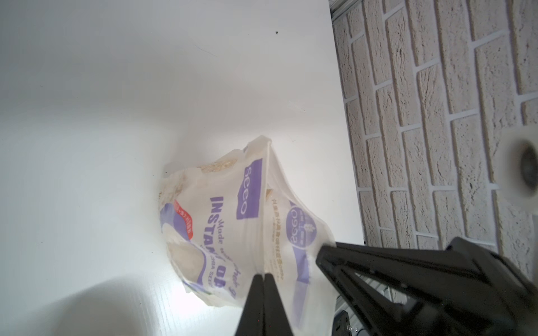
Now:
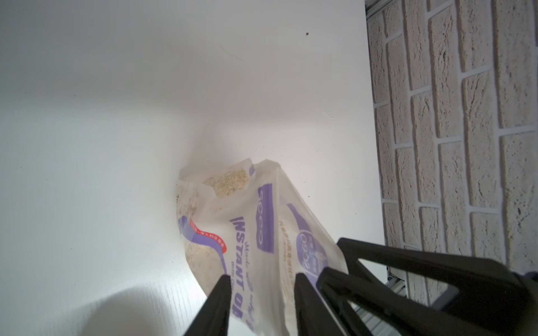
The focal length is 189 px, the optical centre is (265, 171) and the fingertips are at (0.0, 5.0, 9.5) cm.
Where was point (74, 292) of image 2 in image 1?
[47, 286]
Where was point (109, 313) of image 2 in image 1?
[85, 307]
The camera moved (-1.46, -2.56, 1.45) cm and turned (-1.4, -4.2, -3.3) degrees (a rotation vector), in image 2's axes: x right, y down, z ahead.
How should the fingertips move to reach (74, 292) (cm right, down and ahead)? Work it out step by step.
In image 1: (47, 286)
Lens distortion: small
Corrected for the turn = (47, 286) rotated by (1.4, 4.2, 3.3) degrees = (74, 260)
Parallax in y = 260 − 292 = -32 px
Pixels from centre = 260 − 171 = 89 px
Depth = (focal length × move down − pixels from centre × move ahead) / parallax = (189 × (-2.56) − 89 × 1.45) / (-32) = (-483.84 − 129.05) / (-32) = -612.89 / (-32) = 19.2 cm
Right of the camera ≈ -19.6 cm
Down from the camera ≈ 11.6 cm
From the fingertips = (right, down, depth) − fingertips = (-19.6, 11.6, 19.2) − (0.0, 5.0, 9.5) = (-19.6, 6.6, 9.7) cm
Between the fingers? no
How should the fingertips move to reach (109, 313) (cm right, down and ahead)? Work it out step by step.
In image 1: (85, 307)
Lens distortion: small
Corrected for the turn = (85, 307) rotated by (1.4, 4.2, 3.3) degrees = (106, 283)
Parallax in y = 283 − 313 = -30 px
Pixels from centre = 283 − 171 = 112 px
Depth = (focal length × move down − pixels from centre × move ahead) / parallax = (189 × (-2.56) − 112 × 1.45) / (-30) = (-483.84 − 162.4) / (-30) = -646.24 / (-30) = 21.5 cm
Right of the camera ≈ -17.9 cm
Down from the camera ≈ 15.2 cm
From the fingertips = (right, down, depth) − fingertips = (-17.9, 15.2, 21.5) − (0.0, 5.0, 9.5) = (-17.9, 10.2, 12.0) cm
Between the fingers? no
